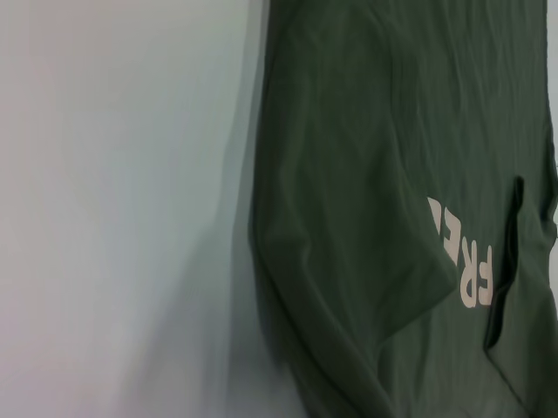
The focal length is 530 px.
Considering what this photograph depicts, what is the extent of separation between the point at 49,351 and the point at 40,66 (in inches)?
2.93

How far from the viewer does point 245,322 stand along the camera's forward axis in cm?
19.7

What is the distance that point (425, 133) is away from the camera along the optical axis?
1.075 ft

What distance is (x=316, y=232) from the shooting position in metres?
0.21

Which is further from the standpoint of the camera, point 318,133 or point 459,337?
point 459,337

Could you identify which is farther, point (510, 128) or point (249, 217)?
point (510, 128)

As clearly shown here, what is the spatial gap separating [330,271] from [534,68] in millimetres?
459

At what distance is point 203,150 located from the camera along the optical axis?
185mm

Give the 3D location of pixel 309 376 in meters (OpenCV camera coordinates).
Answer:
(0.015, 0.067, 0.216)

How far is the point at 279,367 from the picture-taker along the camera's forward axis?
0.690ft

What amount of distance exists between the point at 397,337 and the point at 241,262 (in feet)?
0.42

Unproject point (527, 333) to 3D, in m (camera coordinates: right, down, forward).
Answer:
(0.222, 0.106, 0.468)

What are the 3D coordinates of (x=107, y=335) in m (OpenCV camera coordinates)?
(-0.047, 0.035, 0.152)

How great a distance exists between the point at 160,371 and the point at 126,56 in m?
0.10

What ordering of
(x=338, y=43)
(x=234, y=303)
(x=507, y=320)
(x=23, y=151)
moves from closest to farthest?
(x=23, y=151) → (x=234, y=303) → (x=338, y=43) → (x=507, y=320)

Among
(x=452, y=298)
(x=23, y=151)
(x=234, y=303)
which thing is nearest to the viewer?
(x=23, y=151)

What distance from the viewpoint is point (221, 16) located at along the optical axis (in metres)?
0.20

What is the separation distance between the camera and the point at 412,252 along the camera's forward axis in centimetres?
25.3

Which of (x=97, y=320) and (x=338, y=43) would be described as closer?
(x=97, y=320)

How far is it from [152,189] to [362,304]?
0.373 feet

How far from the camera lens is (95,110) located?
0.501 ft

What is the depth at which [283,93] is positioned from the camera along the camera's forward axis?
8.53 inches

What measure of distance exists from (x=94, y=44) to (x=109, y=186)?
0.135 feet
